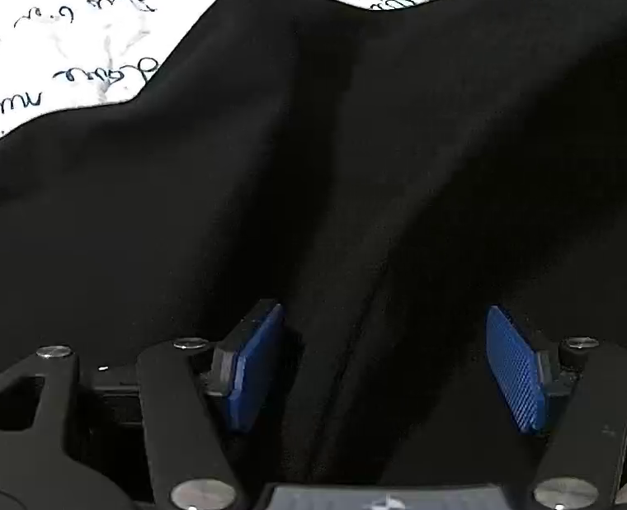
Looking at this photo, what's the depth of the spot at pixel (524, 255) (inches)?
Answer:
Estimated at 7 in.
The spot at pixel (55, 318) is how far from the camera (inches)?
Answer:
Somewhere near 6 in.
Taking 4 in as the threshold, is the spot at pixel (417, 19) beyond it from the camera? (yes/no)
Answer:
Yes
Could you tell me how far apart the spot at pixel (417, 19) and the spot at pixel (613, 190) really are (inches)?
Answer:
I get 5 in.
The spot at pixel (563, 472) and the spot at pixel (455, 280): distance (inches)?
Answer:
Roughly 4 in in a straight line.
